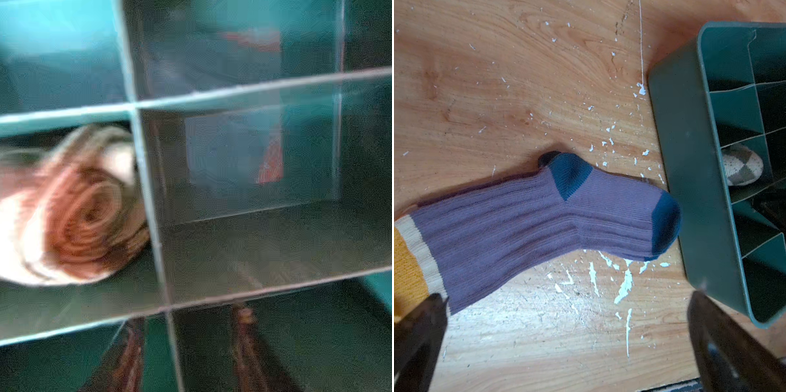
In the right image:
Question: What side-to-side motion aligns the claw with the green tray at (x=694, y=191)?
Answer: Right 0.156 m

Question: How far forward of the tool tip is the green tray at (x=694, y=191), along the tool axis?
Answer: 0.177 m

